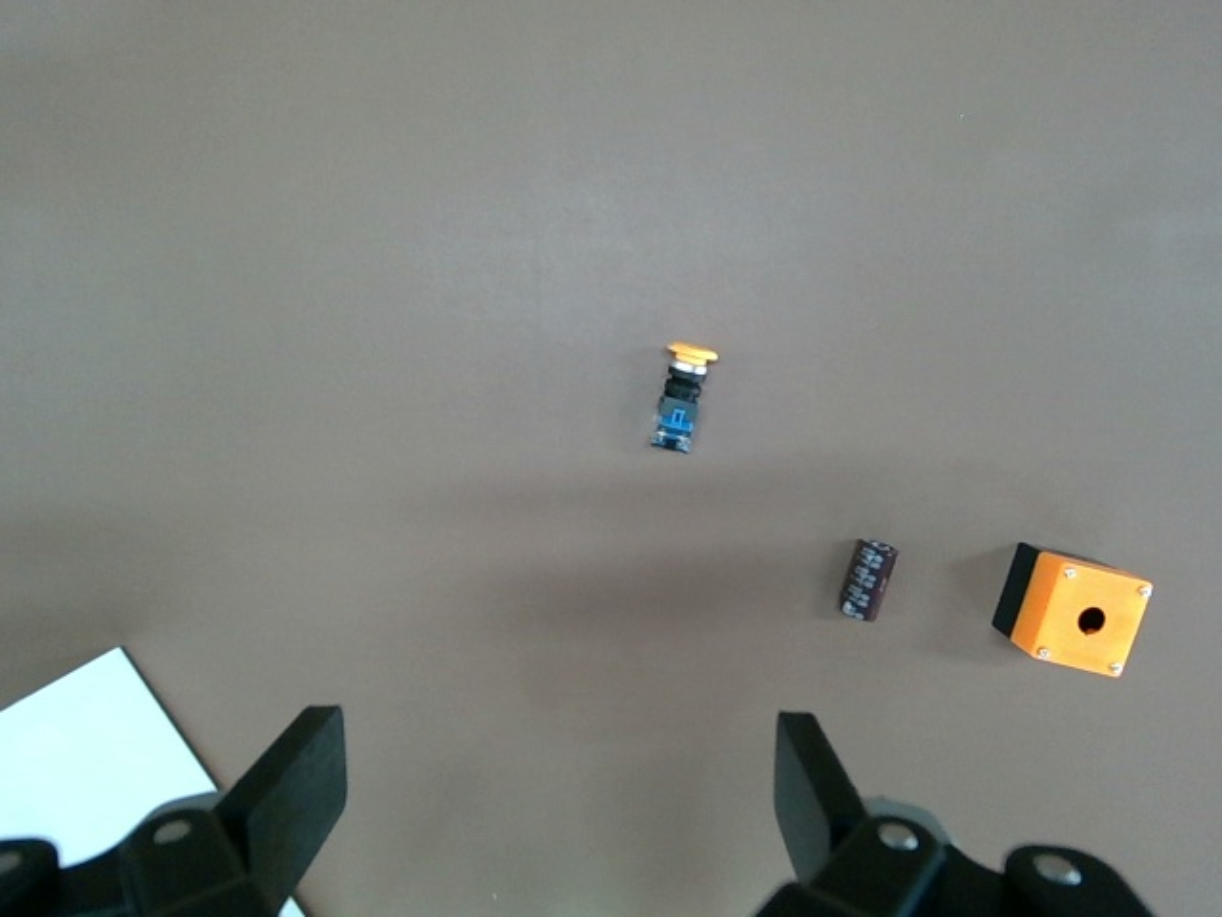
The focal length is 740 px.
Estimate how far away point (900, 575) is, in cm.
61.4
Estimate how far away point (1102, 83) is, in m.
0.552
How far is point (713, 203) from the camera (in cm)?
56.9
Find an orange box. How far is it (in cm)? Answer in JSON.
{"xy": [1072, 610], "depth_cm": 55.3}
